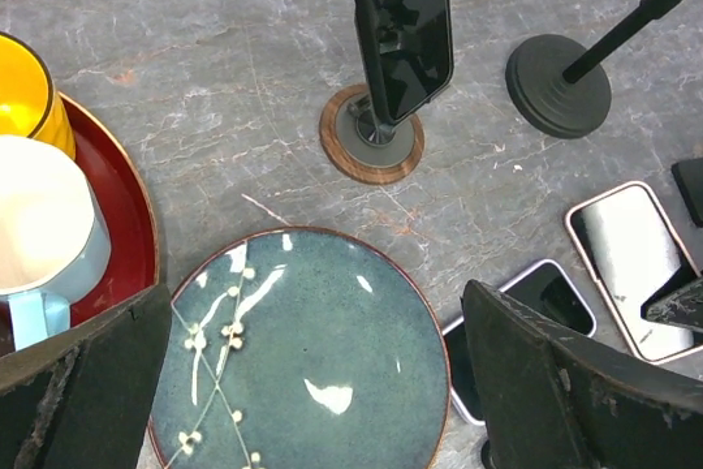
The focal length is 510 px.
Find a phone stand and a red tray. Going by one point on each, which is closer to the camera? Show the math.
Phone stand: pixel (374, 153), depth: about 42.8 cm
Red tray: pixel (116, 183), depth: about 37.2 cm
Comparison: 37.2 < 42.8
Closer: red tray
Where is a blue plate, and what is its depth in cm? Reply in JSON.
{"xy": [317, 435], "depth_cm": 35.5}
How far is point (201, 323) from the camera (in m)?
0.351
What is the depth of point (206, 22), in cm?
43.7
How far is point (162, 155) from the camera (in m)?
0.395
